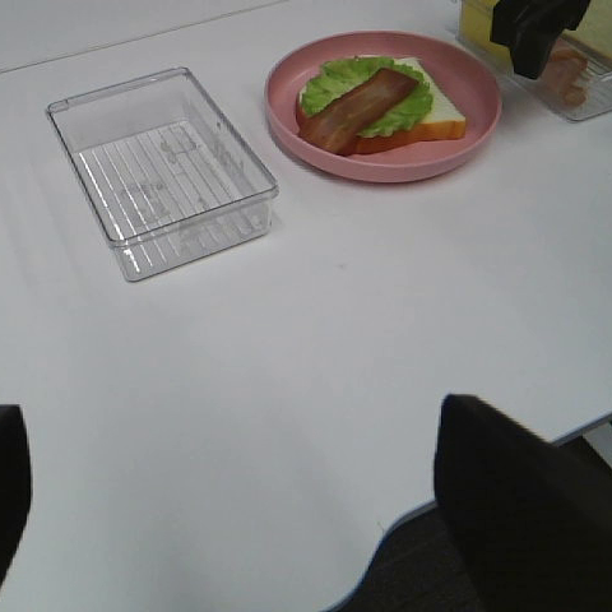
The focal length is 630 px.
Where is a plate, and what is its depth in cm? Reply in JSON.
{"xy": [464, 79], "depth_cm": 59.2}
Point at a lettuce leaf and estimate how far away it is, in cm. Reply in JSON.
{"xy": [342, 75], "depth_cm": 58.9}
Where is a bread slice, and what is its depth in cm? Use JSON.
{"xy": [444, 121], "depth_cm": 54.6}
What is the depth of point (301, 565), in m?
0.334
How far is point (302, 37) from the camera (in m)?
0.695
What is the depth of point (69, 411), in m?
0.399
